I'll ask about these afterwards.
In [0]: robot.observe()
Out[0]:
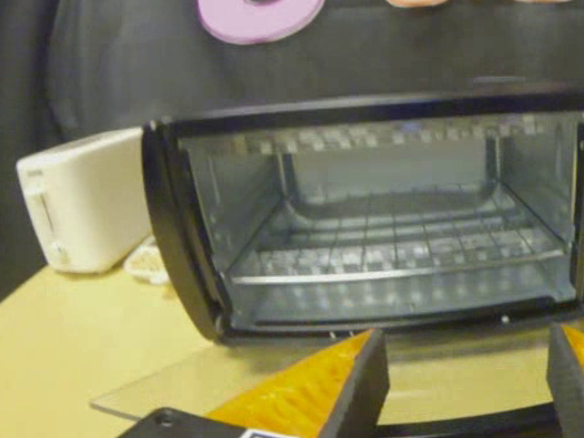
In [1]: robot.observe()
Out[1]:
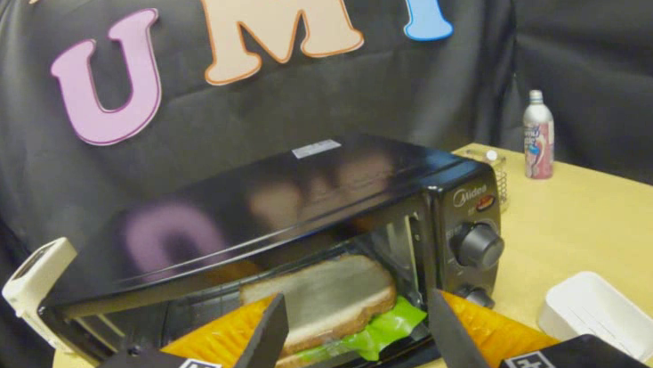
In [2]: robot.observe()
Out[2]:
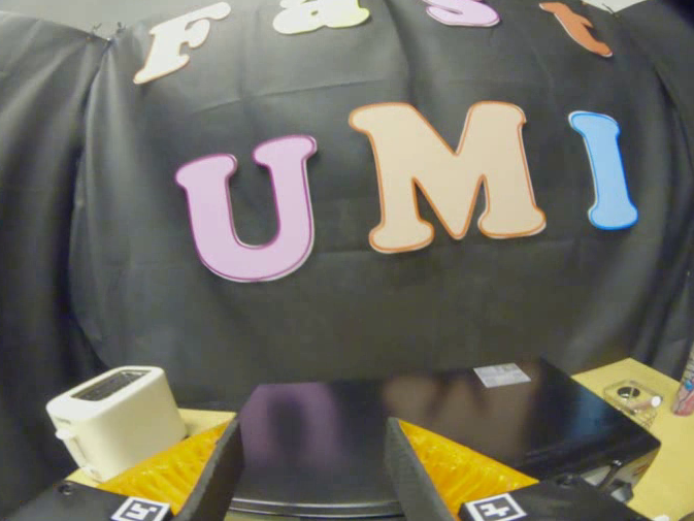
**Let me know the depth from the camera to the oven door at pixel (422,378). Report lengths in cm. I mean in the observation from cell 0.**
26.1

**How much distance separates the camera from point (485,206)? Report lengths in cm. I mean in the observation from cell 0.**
40.0

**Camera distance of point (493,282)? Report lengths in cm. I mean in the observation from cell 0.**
29.1

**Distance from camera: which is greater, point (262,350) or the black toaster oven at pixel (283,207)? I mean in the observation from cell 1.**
black toaster oven at pixel (283,207)

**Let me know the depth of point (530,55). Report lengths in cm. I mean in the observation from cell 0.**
59.6

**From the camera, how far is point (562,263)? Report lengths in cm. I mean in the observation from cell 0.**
25.5

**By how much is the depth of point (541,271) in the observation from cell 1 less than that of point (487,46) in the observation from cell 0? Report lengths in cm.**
34.7

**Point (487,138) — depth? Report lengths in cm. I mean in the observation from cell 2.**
59.2

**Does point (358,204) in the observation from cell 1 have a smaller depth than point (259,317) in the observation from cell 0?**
Yes.

